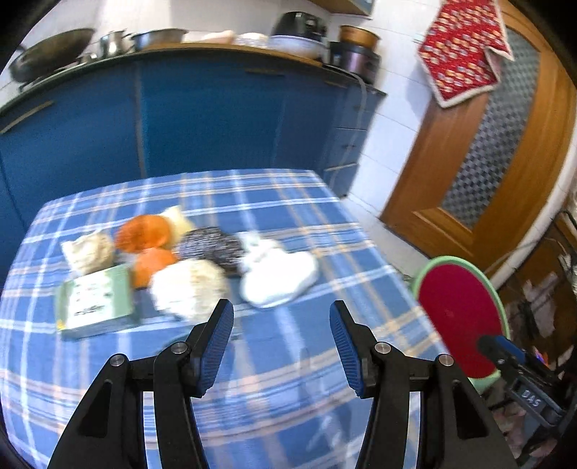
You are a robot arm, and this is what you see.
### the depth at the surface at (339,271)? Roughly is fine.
25 centimetres.

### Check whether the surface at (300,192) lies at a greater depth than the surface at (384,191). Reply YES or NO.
NO.

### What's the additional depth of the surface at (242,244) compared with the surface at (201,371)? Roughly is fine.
14 centimetres.

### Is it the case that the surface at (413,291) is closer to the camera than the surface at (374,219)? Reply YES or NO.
YES.

